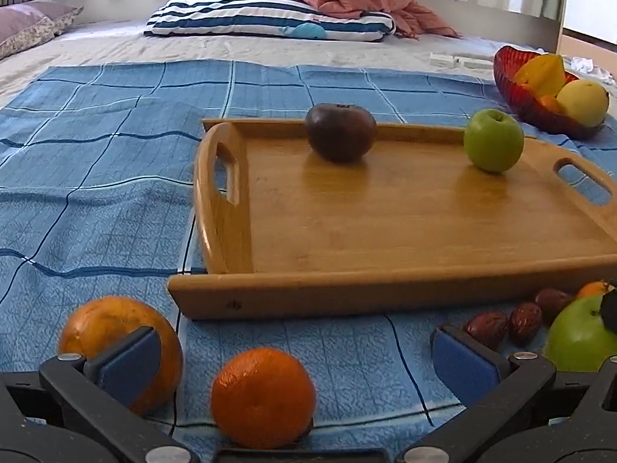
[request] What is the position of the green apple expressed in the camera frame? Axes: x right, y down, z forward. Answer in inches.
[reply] (7.0, -3.0, 14.6)
